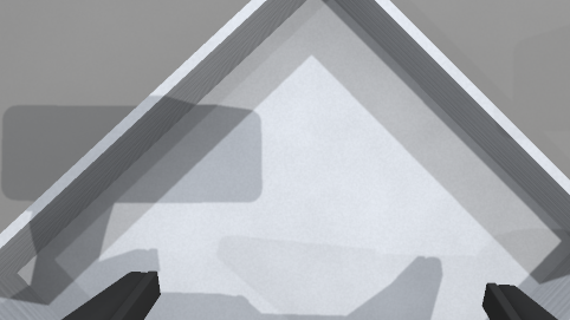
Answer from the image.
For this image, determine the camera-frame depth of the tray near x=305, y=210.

11.4 centimeters.

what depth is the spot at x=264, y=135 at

11.7 centimeters.

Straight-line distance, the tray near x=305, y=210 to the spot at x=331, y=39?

5.5 centimeters.

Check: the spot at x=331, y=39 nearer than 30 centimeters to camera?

Yes.

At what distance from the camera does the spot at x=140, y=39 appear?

12.6 centimeters.

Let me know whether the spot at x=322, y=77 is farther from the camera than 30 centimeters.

No.

